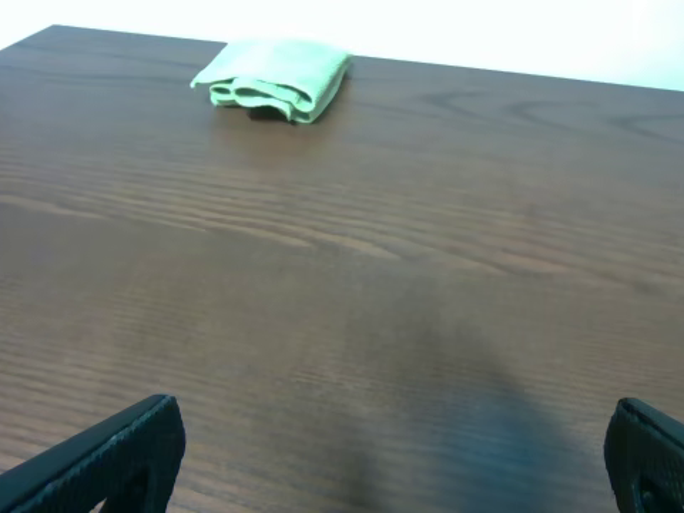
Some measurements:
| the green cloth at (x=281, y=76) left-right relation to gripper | left |
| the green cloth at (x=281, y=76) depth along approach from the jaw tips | 38.8 cm |
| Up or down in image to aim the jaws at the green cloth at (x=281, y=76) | up |
